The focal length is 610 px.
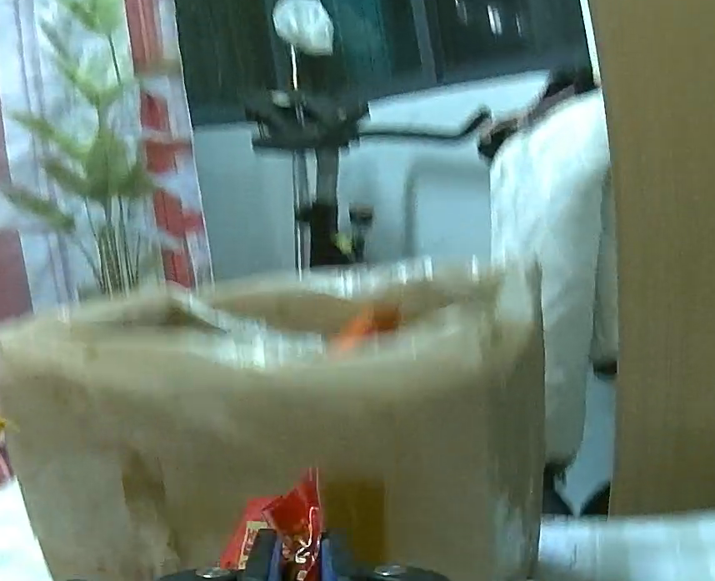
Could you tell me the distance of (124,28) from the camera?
1084 millimetres

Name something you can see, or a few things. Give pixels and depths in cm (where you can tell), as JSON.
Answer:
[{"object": "red snack packet", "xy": [302, 569]}, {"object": "brown paper bag", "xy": [267, 417], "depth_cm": 23.3}]

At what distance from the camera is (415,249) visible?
1.507 m

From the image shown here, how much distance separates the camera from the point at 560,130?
0.783 meters

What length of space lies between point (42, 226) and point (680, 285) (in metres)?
0.981

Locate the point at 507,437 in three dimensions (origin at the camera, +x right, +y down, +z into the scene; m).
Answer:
(0.056, 0.052, 0.219)

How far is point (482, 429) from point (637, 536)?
0.299 meters

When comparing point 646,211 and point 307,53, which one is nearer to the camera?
point 646,211

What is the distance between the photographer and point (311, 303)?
44.0 cm

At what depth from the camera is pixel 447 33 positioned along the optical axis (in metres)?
1.551

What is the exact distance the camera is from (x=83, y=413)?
0.272 m

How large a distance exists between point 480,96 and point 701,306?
34.66 inches

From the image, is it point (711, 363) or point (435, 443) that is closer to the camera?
point (435, 443)

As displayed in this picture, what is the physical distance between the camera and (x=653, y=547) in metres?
0.396

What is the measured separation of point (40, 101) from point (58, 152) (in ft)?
0.340

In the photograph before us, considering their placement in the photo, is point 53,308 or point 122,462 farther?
point 53,308

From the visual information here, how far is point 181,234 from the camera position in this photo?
3.918 ft

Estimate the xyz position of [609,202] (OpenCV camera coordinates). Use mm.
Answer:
(314, -116, 730)
